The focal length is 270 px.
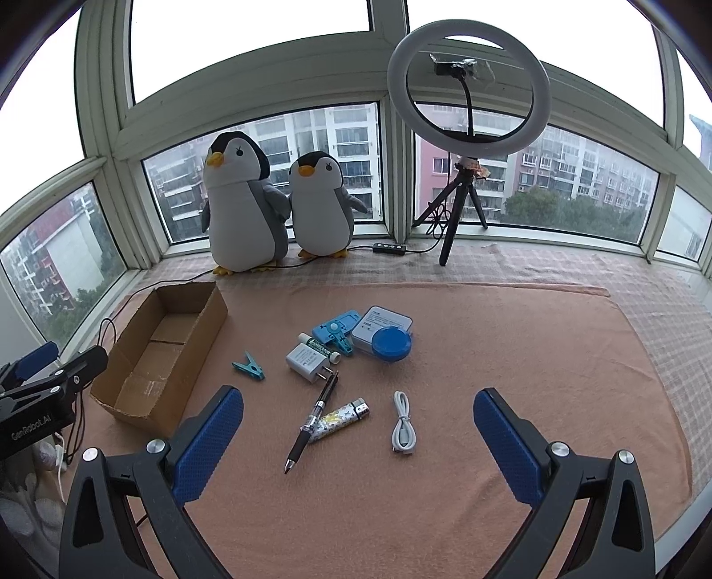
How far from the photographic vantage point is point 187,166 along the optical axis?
1.748ft

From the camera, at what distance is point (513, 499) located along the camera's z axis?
7.95 inches

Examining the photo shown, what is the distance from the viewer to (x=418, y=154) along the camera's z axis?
0.505 metres

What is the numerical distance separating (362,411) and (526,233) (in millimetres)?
608

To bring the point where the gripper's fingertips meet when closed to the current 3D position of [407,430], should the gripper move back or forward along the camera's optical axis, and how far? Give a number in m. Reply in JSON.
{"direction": "forward", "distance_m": 0.142}

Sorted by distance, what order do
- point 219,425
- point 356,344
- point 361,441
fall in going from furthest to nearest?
point 356,344
point 361,441
point 219,425

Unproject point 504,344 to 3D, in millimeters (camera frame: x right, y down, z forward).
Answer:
(217, 51, 362)

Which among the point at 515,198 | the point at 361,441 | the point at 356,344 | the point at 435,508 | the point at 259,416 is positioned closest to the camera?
the point at 435,508

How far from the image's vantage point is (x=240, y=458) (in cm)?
26.5

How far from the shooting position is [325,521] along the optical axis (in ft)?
0.694

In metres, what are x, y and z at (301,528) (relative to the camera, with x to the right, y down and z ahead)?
(-0.056, 0.219, 0.205)

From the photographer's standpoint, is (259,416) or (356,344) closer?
(259,416)

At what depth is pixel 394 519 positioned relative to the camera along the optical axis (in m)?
0.211

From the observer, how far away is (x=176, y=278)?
0.582 metres

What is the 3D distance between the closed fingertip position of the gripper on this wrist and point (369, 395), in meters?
0.207

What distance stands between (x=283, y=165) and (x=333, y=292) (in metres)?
0.324

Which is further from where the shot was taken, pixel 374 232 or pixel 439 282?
pixel 374 232

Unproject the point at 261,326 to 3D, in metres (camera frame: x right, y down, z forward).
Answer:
(-0.156, 0.028, 0.428)

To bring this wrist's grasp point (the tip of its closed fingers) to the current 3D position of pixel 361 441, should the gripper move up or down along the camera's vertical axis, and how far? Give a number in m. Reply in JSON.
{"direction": "down", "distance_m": 0.110}

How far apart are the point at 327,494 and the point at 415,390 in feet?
0.533

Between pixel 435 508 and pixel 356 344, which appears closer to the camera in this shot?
pixel 435 508

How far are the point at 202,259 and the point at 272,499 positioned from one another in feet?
2.010

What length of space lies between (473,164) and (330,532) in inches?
22.66

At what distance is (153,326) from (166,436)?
0.252 metres

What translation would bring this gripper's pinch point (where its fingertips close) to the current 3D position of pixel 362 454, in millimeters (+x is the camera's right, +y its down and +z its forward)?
(5, 120, 139)

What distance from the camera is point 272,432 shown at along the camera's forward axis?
0.292 m

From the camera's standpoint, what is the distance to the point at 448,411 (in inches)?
11.70
